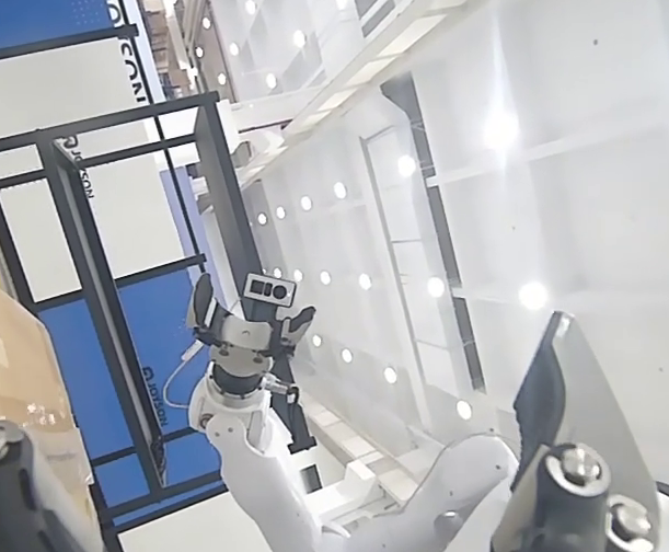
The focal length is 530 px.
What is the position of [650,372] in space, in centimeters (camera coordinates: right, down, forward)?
(264.9, 81.2, 449.0)

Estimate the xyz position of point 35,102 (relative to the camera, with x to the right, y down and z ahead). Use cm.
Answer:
(-166.5, -97.2, 281.1)

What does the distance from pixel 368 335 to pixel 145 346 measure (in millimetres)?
3681

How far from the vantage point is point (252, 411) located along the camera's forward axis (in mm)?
638

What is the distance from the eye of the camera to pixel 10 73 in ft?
9.065

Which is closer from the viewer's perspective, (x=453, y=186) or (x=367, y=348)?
(x=453, y=186)

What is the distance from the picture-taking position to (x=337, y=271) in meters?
6.455

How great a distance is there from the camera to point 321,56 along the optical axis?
536.3 centimetres

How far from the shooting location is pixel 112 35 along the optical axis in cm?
295.2

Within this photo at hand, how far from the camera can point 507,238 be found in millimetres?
5191

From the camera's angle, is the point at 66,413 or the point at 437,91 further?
the point at 437,91

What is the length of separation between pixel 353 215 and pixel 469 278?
1529 mm

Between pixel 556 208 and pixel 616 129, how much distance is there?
79.1cm

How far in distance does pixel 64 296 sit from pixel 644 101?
4482mm

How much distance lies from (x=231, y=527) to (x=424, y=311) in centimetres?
335.7

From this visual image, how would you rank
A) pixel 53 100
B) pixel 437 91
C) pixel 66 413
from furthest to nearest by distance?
pixel 437 91 > pixel 53 100 > pixel 66 413

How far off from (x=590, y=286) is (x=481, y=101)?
78.63 inches

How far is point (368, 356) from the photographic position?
644.2 cm

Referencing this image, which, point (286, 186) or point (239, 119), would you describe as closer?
point (239, 119)

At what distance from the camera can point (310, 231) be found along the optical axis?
6579 mm

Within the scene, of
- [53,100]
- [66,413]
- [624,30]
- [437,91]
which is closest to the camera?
[66,413]

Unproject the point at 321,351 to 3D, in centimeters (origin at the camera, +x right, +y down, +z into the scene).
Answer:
(-17.3, 97.5, 680.5)

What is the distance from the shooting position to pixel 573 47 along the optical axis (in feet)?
14.986
